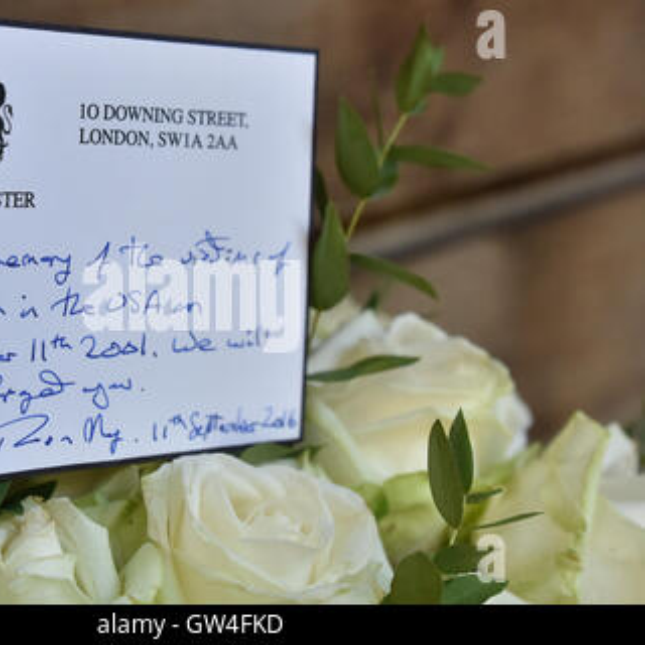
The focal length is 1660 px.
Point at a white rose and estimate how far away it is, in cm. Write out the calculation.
Pixel: (254, 537)
Endpoints: (148, 525), (383, 553)
Size in pixels = sqrt((383 - 148)^2 + (553 - 525)^2) = 237 px
Real size ≈ 6.3 cm
Distance = focal length * real size / size in pixels = 1660 * 6.3 / 237 = 44.1 cm
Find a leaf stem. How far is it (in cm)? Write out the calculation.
Pixel: (379, 164)
Endpoints: (347, 238), (406, 113)
Size in pixels = sqrt((406 - 347)^2 + (238 - 113)^2) = 138 px
Real size ≈ 4.5 cm
Distance = focal length * real size / size in pixels = 1660 * 4.5 / 138 = 54.1 cm
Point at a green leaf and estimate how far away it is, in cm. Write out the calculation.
Pixel: (329, 263)
Endpoints: (325, 309), (333, 204)
Size in pixels = sqrt((333 - 325)^2 + (309 - 204)^2) = 105 px
Real size ≈ 3.2 cm
Distance = focal length * real size / size in pixels = 1660 * 3.2 / 105 = 50.6 cm
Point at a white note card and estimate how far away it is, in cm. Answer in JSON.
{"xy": [75, 246], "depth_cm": 45.2}
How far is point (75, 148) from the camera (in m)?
0.448
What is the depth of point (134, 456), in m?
0.469
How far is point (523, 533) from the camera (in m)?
0.496
